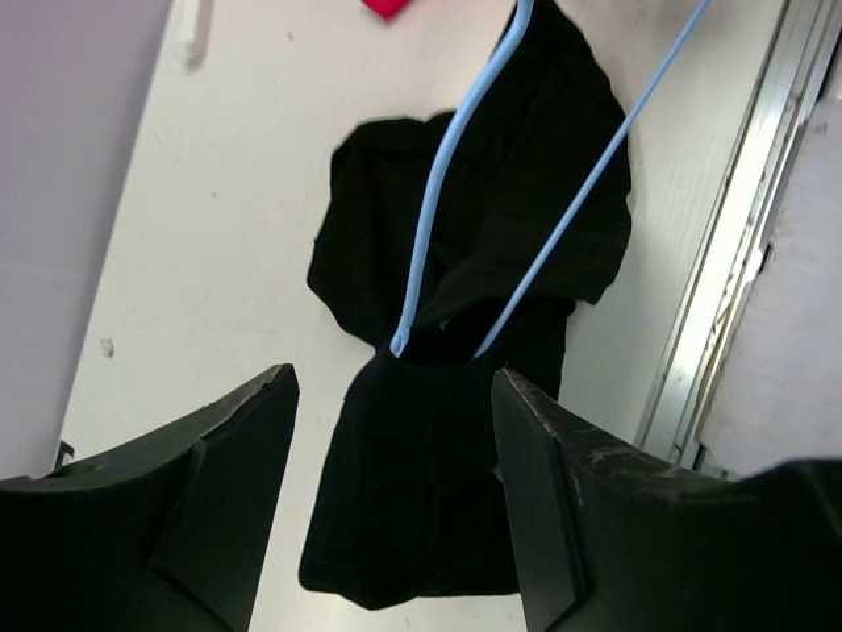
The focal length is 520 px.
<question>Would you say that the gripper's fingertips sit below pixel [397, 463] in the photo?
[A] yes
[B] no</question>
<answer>B</answer>
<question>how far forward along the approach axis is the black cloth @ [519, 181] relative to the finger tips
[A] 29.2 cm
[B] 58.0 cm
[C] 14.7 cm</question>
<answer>A</answer>
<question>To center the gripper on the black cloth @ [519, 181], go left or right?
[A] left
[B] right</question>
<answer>B</answer>
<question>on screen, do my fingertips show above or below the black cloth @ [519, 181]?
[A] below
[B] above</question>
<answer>A</answer>
